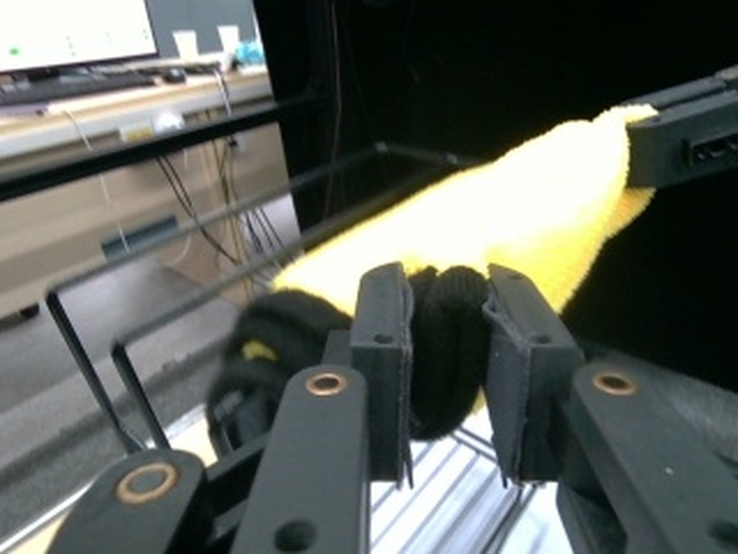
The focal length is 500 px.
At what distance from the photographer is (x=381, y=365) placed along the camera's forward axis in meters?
0.073

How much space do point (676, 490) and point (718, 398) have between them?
4.582ft

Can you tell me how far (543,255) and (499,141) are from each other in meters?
1.110

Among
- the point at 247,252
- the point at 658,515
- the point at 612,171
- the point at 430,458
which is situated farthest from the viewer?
the point at 247,252

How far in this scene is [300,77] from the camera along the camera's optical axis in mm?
1275

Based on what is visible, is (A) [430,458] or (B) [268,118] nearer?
(A) [430,458]

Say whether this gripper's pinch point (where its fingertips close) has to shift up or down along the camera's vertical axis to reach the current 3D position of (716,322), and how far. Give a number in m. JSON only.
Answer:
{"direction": "down", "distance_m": 0.091}

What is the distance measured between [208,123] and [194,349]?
76.3cm

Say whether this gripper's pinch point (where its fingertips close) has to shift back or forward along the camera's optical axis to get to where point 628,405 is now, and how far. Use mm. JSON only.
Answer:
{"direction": "back", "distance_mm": 60}

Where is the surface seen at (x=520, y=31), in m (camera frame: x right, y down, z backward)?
(0.318, -0.516, -1.035)

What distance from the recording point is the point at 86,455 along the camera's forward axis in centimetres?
125.7

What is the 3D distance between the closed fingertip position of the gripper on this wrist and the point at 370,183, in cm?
133.6

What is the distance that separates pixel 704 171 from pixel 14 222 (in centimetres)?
137.5

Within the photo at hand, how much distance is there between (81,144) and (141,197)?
207 millimetres

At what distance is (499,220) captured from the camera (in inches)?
5.14

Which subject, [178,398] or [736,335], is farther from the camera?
[178,398]

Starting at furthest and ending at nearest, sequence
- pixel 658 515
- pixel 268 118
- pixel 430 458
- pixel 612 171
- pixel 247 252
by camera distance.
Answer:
pixel 247 252 > pixel 268 118 > pixel 430 458 > pixel 612 171 > pixel 658 515

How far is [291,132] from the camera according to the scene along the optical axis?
134.5 cm

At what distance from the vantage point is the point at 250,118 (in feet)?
3.780

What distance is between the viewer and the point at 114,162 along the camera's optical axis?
3.174 ft

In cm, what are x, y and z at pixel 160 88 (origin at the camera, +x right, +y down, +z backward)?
(-55.7, -50.3, -135.9)

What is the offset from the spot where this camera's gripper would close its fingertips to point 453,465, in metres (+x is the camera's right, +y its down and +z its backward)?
(0.056, 0.150, -0.304)

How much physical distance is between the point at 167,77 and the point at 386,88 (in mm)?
631

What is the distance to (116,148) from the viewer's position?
0.968 metres

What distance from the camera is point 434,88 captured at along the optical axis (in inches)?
47.95

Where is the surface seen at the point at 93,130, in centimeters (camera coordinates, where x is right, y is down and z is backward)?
(-64.9, -34.6, -120.3)

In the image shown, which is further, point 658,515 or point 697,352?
point 697,352
